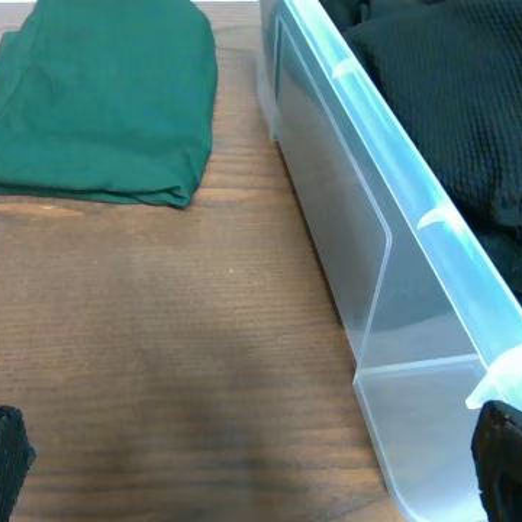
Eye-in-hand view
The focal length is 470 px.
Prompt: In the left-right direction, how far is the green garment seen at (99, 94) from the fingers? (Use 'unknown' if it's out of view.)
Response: 4 inches left

